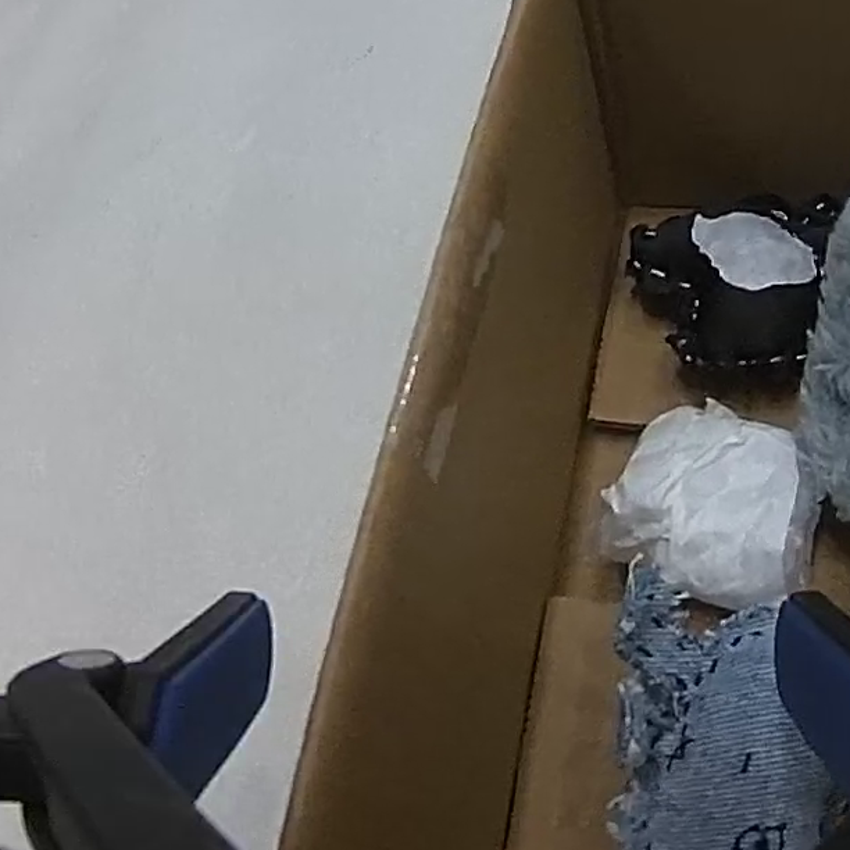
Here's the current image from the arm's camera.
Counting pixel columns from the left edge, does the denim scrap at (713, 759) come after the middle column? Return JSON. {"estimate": "yes"}
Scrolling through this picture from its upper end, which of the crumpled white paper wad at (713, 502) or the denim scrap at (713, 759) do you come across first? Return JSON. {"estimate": "the crumpled white paper wad"}
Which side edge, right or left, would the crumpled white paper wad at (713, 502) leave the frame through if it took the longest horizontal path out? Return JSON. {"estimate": "left"}
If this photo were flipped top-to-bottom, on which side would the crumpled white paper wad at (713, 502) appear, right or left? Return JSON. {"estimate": "right"}
